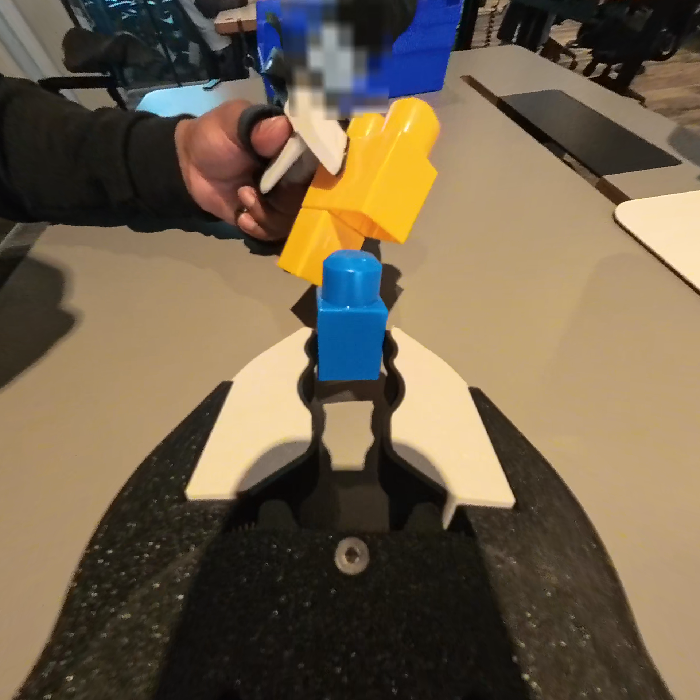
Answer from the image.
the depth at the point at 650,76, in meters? 2.624 meters.
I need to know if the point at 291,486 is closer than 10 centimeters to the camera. Yes.
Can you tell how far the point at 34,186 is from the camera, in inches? 10.5 inches.
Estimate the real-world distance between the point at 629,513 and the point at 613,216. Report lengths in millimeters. 265 millimeters.
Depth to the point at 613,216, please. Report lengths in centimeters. 27.3 centimeters.
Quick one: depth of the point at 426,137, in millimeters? 137 millimeters.
